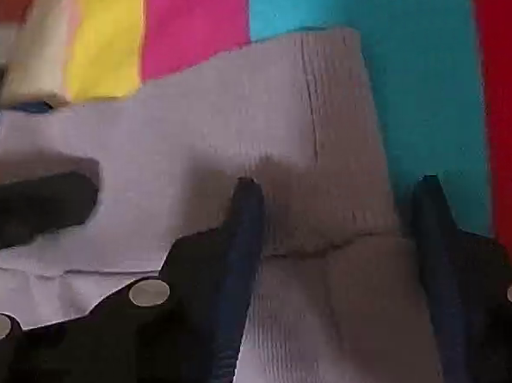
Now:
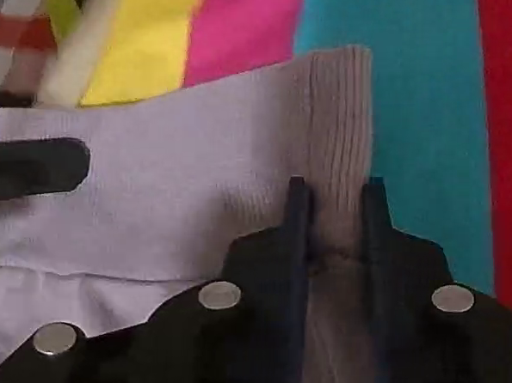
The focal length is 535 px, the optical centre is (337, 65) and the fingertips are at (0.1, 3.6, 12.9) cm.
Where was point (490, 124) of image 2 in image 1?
[492, 55]
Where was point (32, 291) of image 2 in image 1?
[27, 292]
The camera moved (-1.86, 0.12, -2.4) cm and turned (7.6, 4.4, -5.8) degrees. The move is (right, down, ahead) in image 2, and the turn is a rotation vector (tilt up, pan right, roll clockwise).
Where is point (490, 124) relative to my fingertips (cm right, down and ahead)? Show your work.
In image 1: (492, 55)
Lens distortion: small
Without the rotation = (492, 55) rotated by (-7.6, -4.4, 5.8) degrees = (446, 139)
Disparity in x = 446 - 490 = -44 px
Pixels from centre = 446 - 337 = 109 px
Depth = (focal length × move right - pixels from centre × move ahead) / disparity = (535 × (-1.86) - 109 × (-2.4)) / (-44) = (-995.1 - (-261.6)) / (-44) = -733.5 / (-44) = 16.7 cm
Right of the camera = (x - centre x) × depth / focal length = (490 - 337) × 16.7 / 535 = 4.8 cm
Down from the camera = (y - centre y) × depth / focal length = (124 - 65) × 16.7 / 535 = 1.8 cm
Offset = (right, down, depth) - fingertips = (4.8, 1.8, 16.7) - (0.1, 3.6, 12.9) = (4.7, -1.8, 3.8) cm
Between the fingers? no
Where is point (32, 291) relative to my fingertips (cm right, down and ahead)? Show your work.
In image 1: (27, 292)
Lens distortion: too large to triangulate
Depth ≈ 13.7 cm
Right of the camera ≈ -9.6 cm
Down from the camera ≈ 7.2 cm
Offset = (right, down, depth) - fingertips = (-9.6, 7.2, 13.7) - (0.1, 3.6, 12.9) = (-9.7, 3.6, 0.8) cm
Between the fingers? no
